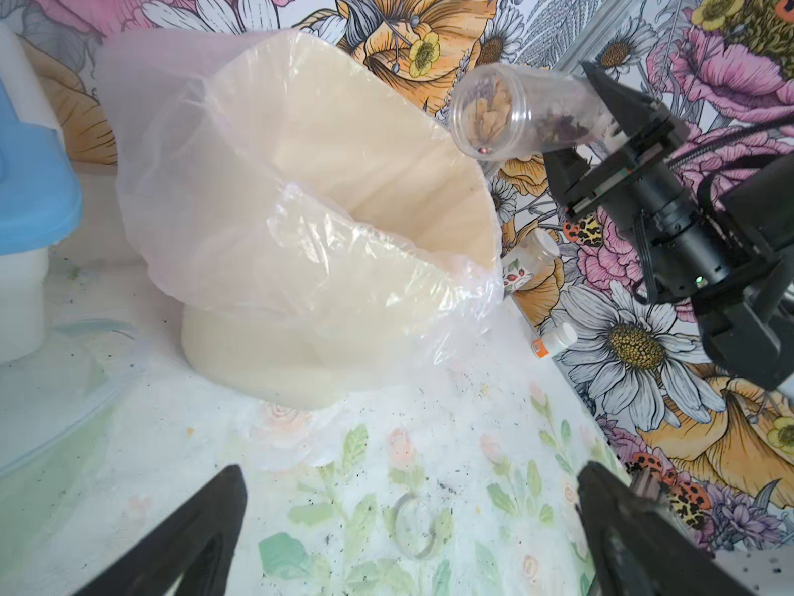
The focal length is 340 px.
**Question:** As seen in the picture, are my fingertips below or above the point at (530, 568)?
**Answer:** above

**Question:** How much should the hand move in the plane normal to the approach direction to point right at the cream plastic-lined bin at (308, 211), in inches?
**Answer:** 2.2 inches to the left / 1.8 inches up

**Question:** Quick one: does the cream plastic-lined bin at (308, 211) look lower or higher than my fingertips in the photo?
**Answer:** higher

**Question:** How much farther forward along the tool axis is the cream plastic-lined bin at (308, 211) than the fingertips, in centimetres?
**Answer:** 10.8 centimetres

